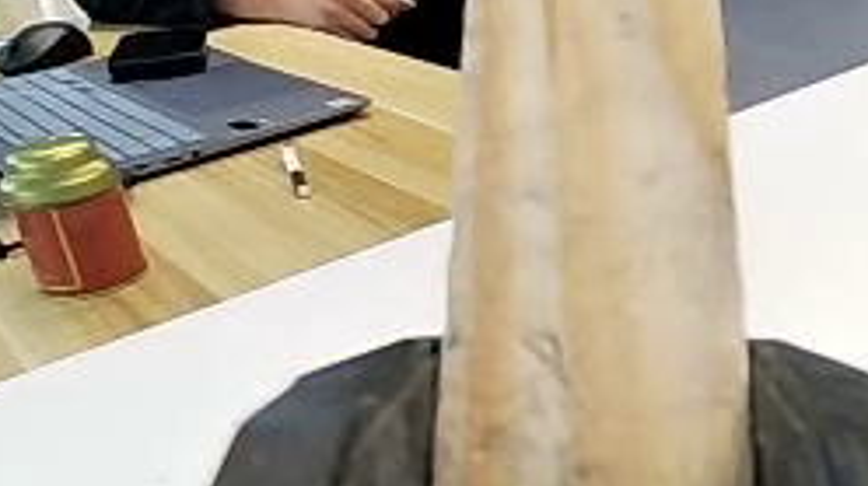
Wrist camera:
[request] Taking x to grow rightward, would the offset dx = x_centre - x_object for the laptop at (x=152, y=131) be positive or negative?
Options: positive | negative
[reply] positive
[request] In normalised coordinates running from -1 at the left edge to +1 at the right edge, is the laptop's horizontal coordinate positive or negative?
Options: negative | positive
[reply] negative
